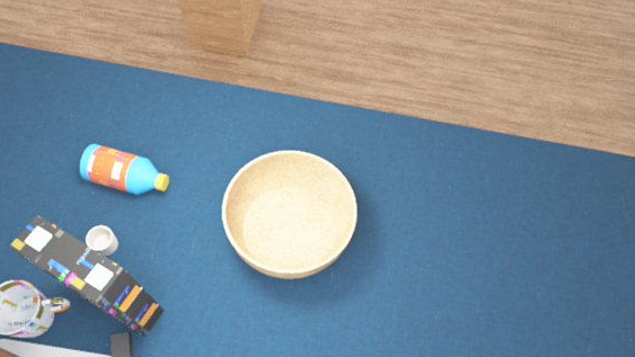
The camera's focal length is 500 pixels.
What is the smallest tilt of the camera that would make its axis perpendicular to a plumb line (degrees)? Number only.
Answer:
62
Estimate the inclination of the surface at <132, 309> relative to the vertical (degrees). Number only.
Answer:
0
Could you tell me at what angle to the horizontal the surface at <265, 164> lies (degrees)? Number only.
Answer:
84
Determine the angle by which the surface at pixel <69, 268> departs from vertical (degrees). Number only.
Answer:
90
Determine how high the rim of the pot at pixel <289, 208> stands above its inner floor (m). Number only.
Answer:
0.09
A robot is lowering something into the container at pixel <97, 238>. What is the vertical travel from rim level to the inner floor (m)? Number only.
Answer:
0.03
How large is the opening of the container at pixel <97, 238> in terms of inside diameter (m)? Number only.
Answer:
0.04
